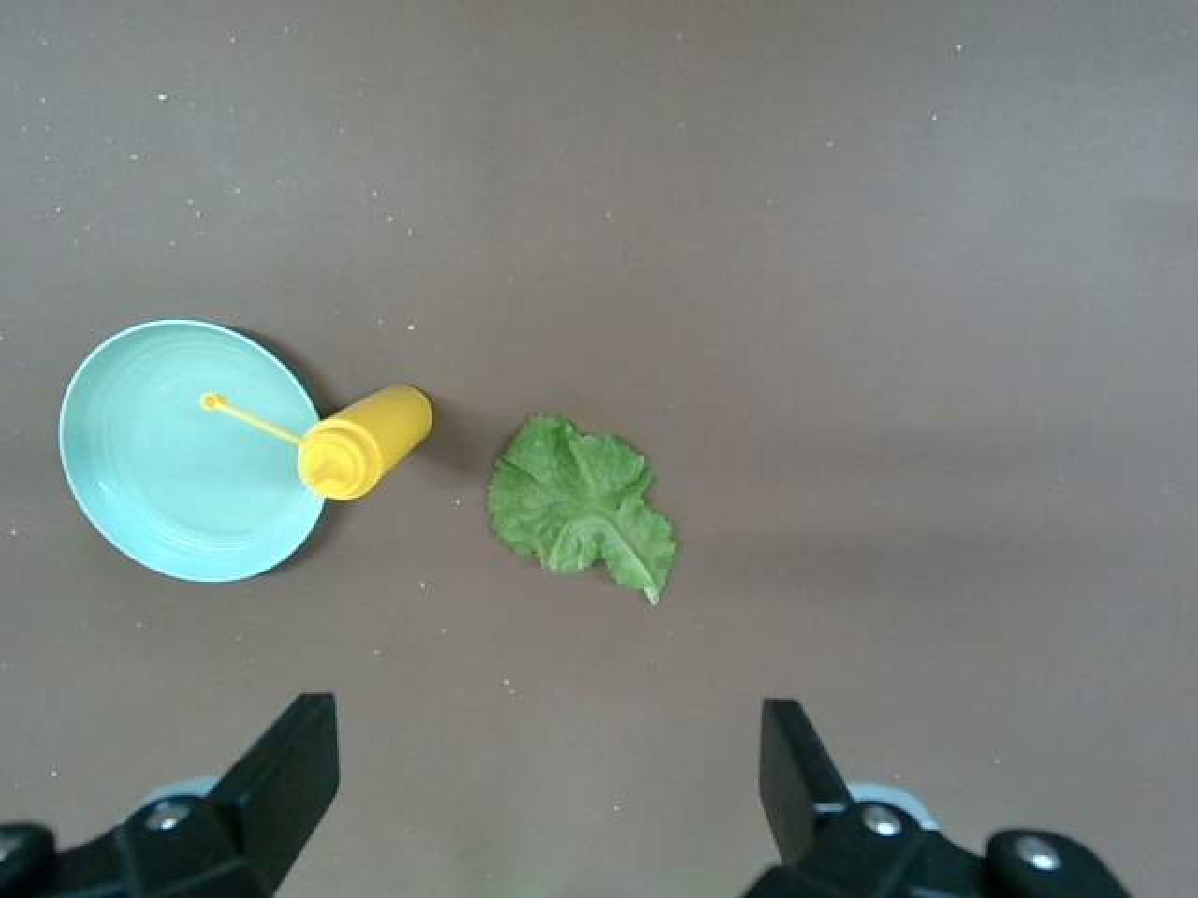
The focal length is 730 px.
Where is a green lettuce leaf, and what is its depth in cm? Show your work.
Location: (568, 506)
Edge pixels: (495, 471), (670, 536)
Size in the image = sqrt((670 - 495)^2 + (536 - 471)^2) = 187 px
Real size ≈ 14.3 cm
Depth = focal length * real size / size in the image = 730 * 14.3 / 187 = 55.8 cm
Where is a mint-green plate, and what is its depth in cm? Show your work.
Location: (197, 494)
Edge pixels: (191, 322), (191, 579)
Size in the image = 579 - 322 = 257 px
Real size ≈ 19.6 cm
Depth = focal length * real size / size in the image = 730 * 19.6 / 257 = 55.7 cm
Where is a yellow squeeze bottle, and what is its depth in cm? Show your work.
Location: (347, 453)
Edge pixels: (338, 412), (391, 467)
Size in the image = sqrt((391 - 338)^2 + (467 - 412)^2) = 76 px
Real size ≈ 4.4 cm
Depth = focal length * real size / size in the image = 730 * 4.4 / 76 = 42.3 cm
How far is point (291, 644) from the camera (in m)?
0.590
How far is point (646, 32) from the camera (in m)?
0.483
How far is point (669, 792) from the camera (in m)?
0.618
